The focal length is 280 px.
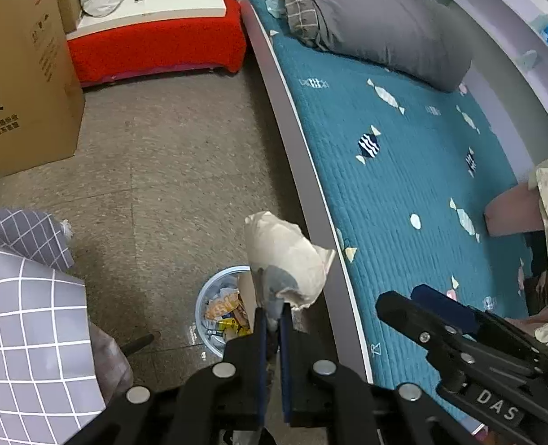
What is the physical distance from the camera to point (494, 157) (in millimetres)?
982

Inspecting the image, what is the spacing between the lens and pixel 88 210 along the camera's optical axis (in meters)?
0.87

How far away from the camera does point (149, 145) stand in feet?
3.36

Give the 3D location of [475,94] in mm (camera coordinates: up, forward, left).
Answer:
(773, 1157, -1160)

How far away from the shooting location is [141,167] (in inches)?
38.64

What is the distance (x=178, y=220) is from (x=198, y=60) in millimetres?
762

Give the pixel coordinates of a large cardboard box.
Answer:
[3, 80]

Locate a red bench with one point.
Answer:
[160, 49]

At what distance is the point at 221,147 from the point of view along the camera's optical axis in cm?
110.1

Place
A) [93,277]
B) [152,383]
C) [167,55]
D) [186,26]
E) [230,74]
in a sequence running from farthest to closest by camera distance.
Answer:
1. [230,74]
2. [167,55]
3. [186,26]
4. [93,277]
5. [152,383]

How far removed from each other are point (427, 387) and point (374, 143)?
0.67 m

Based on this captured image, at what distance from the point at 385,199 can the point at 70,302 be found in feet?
2.25

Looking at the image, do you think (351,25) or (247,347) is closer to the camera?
(247,347)

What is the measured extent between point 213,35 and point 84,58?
569mm

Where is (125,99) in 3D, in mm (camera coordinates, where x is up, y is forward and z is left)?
(595, 1070, 689)

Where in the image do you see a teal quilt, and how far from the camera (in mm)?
(402, 147), 771 mm

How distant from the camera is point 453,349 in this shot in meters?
0.09

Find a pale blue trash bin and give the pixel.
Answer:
(207, 304)

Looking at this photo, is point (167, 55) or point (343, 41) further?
point (167, 55)

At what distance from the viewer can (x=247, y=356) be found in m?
0.08

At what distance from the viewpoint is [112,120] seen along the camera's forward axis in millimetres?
1019
